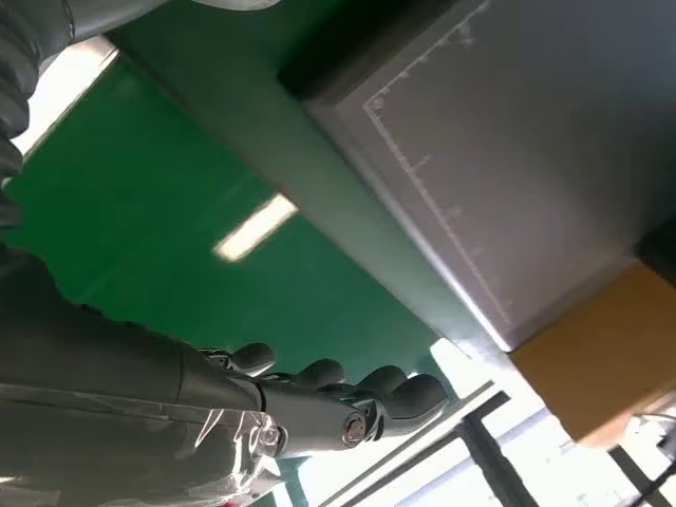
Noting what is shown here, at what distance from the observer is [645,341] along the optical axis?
0.483m

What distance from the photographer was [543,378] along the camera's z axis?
52.2cm

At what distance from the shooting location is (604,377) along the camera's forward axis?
49.0cm

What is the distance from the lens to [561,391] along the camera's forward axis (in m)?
0.506

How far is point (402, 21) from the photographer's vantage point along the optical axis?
0.539 ft

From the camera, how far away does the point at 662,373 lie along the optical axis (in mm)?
465

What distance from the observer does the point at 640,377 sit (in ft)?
1.553

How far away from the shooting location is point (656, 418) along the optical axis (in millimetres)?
517

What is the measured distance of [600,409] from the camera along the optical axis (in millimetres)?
481
